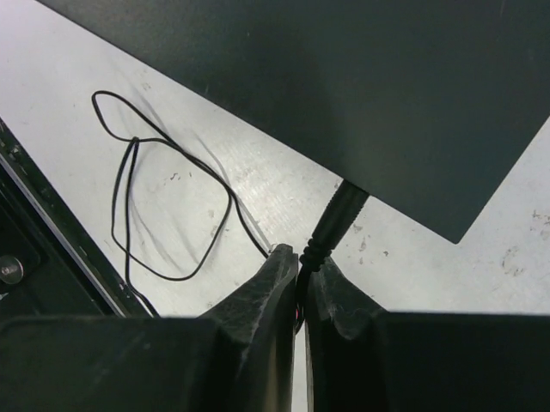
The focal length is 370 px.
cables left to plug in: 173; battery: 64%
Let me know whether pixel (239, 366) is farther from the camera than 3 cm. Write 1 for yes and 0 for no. 1
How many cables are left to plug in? There are 173 cables left to plug in.
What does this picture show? Black gripper fingers are at a black cable near a large dark flat panel, with more thin black cord lying looped on a scuffed white surface.
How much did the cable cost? I can't tell the cable's price from the photo.
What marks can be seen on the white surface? It has scattered grey scuffs and small dark specks.
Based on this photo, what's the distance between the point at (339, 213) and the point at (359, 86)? 4.2 cm
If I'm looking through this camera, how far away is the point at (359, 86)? 8.2 cm
